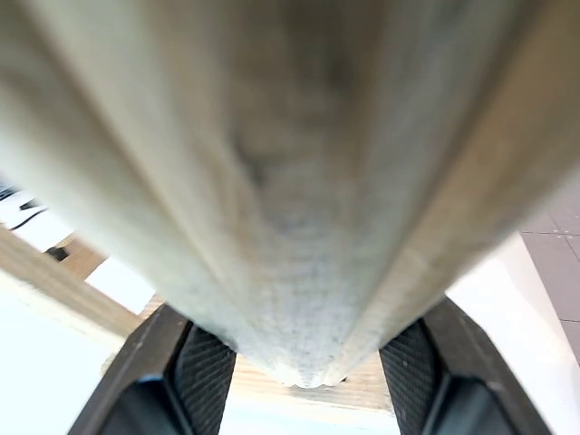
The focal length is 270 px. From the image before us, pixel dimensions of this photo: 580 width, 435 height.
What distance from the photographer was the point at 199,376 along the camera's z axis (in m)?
0.064

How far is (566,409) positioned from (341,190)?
0.275m

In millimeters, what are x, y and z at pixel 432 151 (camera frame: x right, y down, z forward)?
(18, -11, 37)

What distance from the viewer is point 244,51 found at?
0.030 meters

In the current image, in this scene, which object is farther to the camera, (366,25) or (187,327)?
(187,327)

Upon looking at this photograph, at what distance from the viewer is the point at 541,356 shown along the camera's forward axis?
0.224m

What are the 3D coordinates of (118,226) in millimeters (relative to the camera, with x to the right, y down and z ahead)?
(-30, -1, 45)

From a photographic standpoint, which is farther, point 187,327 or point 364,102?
point 187,327

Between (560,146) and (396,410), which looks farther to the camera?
(396,410)

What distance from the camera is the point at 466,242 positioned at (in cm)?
4.8

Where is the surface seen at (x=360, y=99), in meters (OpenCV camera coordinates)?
(0.007, -0.016, 0.033)

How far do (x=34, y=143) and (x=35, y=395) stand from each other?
1.137ft

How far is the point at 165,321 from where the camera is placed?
0.064 m

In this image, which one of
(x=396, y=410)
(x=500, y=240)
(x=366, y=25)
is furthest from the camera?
(x=396, y=410)

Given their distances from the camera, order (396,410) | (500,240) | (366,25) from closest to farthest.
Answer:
(366,25) < (500,240) < (396,410)

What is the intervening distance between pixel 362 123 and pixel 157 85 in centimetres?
2.5

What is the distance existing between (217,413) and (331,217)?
64 mm

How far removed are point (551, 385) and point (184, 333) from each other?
0.913ft

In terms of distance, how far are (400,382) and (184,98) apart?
0.078 m

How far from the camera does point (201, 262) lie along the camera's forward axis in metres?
0.051

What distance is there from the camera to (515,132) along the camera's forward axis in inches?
1.43

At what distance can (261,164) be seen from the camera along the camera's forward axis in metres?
0.037

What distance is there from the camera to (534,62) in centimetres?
3.2
